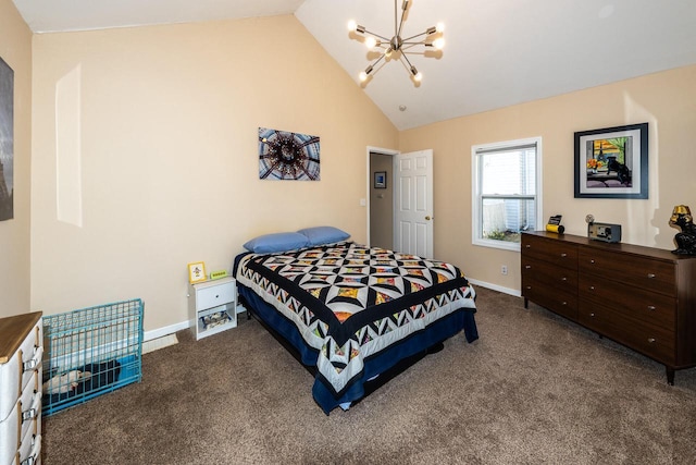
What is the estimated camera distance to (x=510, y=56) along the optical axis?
10.2ft

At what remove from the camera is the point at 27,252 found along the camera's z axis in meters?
2.18

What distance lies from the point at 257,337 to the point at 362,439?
150cm

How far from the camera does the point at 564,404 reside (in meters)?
1.87

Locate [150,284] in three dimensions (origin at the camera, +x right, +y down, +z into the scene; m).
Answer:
(-1.85, 0.49, 2.79)

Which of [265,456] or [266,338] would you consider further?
[266,338]

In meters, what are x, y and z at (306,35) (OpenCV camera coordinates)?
(-0.54, -2.53, 3.81)

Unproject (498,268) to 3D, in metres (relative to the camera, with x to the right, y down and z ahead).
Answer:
(2.01, 0.48, 3.96)

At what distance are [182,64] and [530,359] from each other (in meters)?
4.04

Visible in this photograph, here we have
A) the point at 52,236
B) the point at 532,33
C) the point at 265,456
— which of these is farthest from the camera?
the point at 532,33

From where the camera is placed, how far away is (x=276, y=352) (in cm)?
253

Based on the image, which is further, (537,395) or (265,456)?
(537,395)

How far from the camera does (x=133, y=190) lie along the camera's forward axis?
2.63m

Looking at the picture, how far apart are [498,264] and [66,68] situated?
4.81m

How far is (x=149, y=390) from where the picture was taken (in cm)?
205

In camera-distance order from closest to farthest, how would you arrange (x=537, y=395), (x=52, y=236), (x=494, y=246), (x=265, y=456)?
(x=265, y=456) < (x=537, y=395) < (x=52, y=236) < (x=494, y=246)

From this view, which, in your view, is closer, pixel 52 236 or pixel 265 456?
pixel 265 456

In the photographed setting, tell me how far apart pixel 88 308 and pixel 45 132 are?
137cm

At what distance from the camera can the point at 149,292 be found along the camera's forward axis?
2.78 metres

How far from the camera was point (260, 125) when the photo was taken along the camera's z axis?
134 inches

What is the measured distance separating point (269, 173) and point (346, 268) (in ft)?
5.39

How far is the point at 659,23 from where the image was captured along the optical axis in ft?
7.68

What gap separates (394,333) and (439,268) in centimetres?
84
